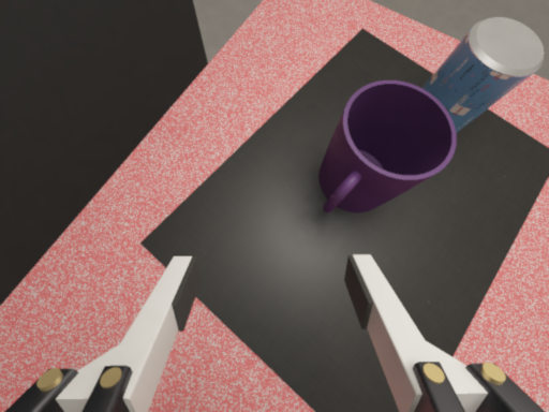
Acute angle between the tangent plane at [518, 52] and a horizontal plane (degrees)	0
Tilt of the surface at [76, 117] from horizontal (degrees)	90
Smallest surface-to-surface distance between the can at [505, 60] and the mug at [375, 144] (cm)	7
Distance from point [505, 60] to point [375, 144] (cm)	13
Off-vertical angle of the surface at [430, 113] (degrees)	0
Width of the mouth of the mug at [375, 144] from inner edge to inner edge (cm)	9
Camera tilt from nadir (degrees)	17
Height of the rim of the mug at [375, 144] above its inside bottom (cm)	11
